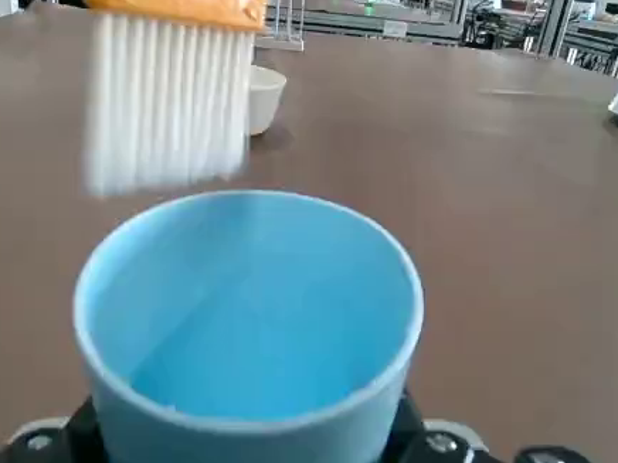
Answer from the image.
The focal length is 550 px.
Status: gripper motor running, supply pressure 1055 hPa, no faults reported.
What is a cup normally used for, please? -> Holding drinks or other liquids.
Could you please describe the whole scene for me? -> A light blue cup is held by a dark gripper at the bottom of the view, above a brown tabletop. A brush with white bristles and an orange top hangs near the cup's rim, with a small white container behind it. Metal frames and assorted equipment can be seen in the background.
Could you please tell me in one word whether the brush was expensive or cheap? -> Unknown
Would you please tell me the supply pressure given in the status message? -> 1055 hPa
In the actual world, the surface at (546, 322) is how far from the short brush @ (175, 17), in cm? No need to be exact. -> 23 cm
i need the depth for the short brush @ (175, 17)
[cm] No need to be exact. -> 12 cm
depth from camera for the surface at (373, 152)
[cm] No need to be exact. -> 48 cm
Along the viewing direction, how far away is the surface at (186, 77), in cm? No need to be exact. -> 13 cm
